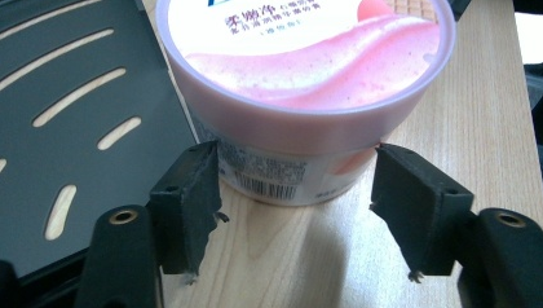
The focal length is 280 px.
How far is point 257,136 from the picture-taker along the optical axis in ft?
0.25

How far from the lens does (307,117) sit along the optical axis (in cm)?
6.8

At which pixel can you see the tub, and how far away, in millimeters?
[308, 57], 77 millimeters

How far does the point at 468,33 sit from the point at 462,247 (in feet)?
0.65

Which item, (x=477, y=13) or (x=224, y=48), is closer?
(x=224, y=48)

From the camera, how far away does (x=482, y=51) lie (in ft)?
0.63

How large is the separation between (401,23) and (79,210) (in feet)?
0.50

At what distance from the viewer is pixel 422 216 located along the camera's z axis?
0.07 metres

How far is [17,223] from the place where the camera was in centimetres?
12.4

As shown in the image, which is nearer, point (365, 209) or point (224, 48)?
point (224, 48)

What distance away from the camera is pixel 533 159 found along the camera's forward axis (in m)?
0.15

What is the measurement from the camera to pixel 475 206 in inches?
5.23

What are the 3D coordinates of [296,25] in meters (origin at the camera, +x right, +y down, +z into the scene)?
(0.007, -0.038, 0.082)

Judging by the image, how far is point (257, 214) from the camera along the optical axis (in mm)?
130

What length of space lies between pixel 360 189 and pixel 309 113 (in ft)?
0.27

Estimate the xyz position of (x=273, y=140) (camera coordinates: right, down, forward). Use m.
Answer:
(0.000, -0.004, 0.075)

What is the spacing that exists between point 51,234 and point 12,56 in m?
0.13

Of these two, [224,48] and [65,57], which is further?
[65,57]
